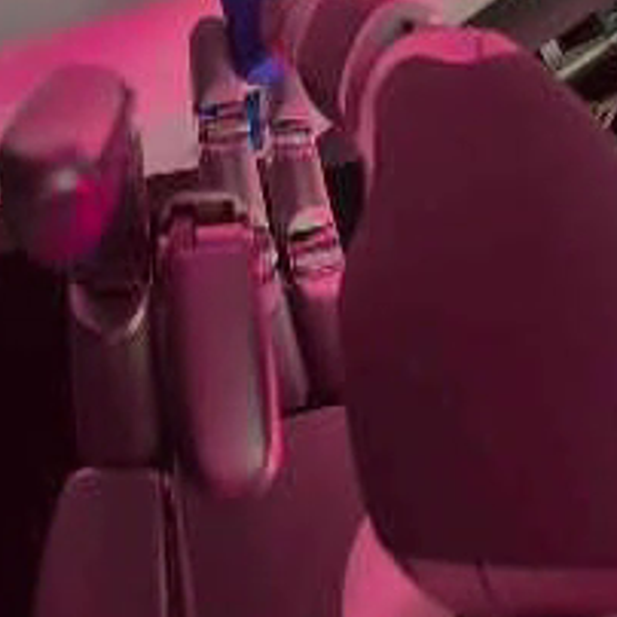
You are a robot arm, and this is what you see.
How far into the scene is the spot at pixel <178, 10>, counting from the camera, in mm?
Seen from the camera, the spot at pixel <178, 10> lies at a depth of 140 mm.
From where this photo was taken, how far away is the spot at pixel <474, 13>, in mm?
The spot at pixel <474, 13> has a depth from the camera of 281 mm.
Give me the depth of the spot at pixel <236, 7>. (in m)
From where the picture was taken, the spot at pixel <236, 7> is about 0.105 m away.
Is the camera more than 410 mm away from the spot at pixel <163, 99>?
no
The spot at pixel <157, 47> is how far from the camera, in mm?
Along the camera's viewing axis, the spot at pixel <157, 47> is 155 mm out.
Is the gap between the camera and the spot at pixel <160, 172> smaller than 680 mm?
yes
